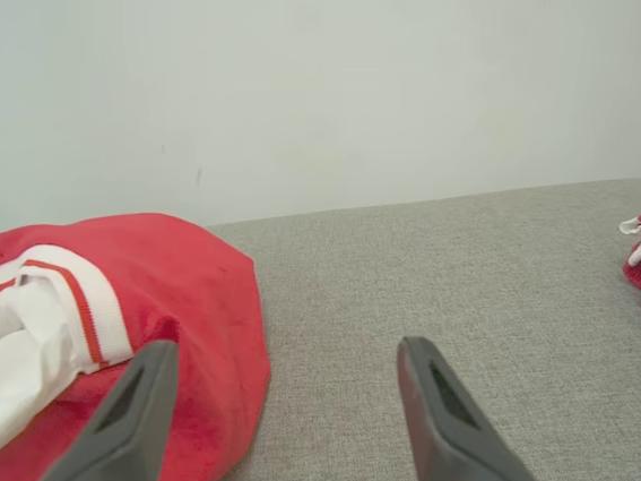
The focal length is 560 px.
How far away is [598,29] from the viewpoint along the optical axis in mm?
592

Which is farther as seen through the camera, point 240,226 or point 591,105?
point 591,105

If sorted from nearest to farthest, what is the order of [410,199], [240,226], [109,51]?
1. [240,226]
2. [109,51]
3. [410,199]

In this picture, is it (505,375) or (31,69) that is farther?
(31,69)

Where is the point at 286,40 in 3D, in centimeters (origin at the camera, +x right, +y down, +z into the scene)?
(-3.4, -19.6, 59.3)

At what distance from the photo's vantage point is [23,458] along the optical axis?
0.171 m

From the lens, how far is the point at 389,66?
60.2 centimetres

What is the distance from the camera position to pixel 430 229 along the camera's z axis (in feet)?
1.368

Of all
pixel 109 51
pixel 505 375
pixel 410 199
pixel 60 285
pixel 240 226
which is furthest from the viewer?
pixel 410 199

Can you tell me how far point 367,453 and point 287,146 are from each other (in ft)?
1.485

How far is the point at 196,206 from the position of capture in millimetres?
652

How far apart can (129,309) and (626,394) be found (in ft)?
0.710

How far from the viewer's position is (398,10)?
585 mm

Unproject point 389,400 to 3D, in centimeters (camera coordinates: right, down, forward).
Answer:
(3.2, 7.4, 25.1)

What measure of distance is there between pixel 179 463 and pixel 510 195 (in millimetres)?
382

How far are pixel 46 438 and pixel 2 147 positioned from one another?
54.5 centimetres

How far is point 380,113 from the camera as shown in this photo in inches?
24.36

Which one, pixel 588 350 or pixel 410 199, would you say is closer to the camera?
pixel 588 350

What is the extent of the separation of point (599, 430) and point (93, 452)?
0.716 ft

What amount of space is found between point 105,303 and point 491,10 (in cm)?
52.1

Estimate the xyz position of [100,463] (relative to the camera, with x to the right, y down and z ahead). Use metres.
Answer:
(-0.032, 0.032, 0.076)

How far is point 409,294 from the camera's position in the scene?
0.328m

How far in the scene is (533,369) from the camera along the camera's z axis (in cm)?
26.2
